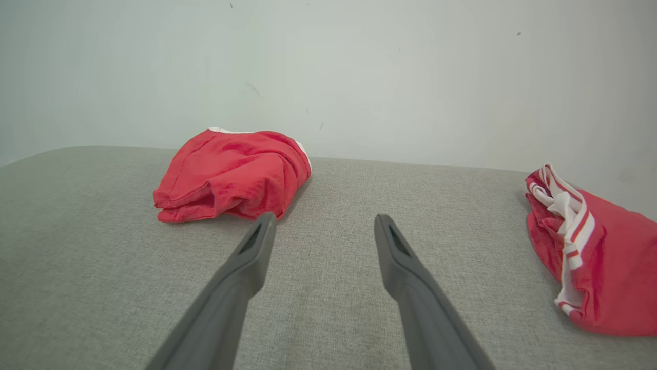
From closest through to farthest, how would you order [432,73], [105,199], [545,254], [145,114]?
[545,254]
[105,199]
[432,73]
[145,114]

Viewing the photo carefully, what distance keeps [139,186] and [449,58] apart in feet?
1.81

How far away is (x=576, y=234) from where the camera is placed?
0.20 meters

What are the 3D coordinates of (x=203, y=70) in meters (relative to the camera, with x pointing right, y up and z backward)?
(-0.280, 0.258, -0.571)

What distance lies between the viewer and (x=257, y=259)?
0.266 ft

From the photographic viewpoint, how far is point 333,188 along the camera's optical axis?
309mm

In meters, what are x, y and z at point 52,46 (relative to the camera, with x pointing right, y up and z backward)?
(-0.706, 0.354, -0.608)

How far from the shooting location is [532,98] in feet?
1.59

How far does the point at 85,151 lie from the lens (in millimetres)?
456

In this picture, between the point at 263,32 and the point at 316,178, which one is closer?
the point at 316,178

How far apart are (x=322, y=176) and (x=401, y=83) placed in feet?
1.00

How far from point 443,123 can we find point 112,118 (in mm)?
847

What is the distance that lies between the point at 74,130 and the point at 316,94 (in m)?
0.75

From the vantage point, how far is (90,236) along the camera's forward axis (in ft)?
0.78

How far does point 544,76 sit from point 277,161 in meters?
0.54

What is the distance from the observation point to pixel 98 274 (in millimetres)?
201

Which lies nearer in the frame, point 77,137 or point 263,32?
point 263,32

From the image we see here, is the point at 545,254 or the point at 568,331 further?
the point at 545,254

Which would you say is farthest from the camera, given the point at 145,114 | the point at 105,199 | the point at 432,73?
the point at 145,114

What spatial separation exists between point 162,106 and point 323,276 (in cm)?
65.4

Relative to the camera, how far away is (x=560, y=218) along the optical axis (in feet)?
0.74

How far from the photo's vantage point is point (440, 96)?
1.685 feet

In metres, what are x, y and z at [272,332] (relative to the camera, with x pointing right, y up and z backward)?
(-0.036, -0.097, -0.166)
